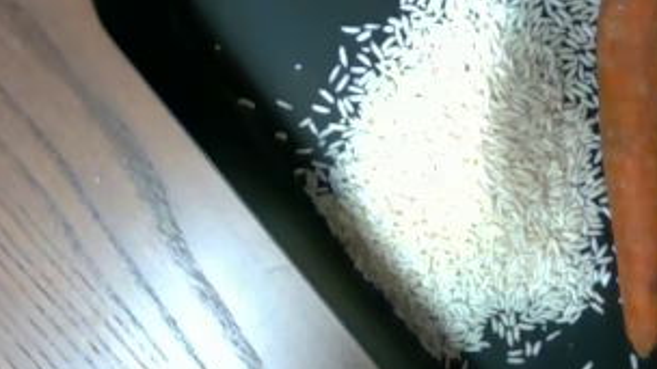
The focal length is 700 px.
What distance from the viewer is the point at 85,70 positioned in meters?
0.271

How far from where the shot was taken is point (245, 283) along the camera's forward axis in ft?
0.894

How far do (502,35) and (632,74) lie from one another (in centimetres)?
4.9

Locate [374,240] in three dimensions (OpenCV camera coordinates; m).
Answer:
(0.018, 0.021, 0.259)

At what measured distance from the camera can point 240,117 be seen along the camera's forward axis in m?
0.261

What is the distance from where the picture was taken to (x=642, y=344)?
24.4cm

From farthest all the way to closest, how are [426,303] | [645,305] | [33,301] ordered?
1. [33,301]
2. [426,303]
3. [645,305]

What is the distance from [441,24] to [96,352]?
0.181 meters

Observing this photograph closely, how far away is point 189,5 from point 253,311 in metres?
0.112

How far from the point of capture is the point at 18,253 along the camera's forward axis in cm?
28.4

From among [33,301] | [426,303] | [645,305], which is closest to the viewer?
[645,305]

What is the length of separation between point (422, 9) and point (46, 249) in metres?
0.165

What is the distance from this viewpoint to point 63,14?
27.0 cm

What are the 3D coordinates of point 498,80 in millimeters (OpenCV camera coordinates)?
(60, -37, 246)

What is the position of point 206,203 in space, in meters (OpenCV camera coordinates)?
(-0.043, 0.008, 0.271)

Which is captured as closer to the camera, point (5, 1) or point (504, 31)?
point (504, 31)

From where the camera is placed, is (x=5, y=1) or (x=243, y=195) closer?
(x=243, y=195)

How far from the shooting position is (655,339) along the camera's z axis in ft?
0.794

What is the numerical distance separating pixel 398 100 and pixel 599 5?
7.7cm

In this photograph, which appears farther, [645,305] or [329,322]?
[329,322]

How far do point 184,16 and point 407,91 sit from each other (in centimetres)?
8.0

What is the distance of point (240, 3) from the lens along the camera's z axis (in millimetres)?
257

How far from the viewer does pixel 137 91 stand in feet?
0.884
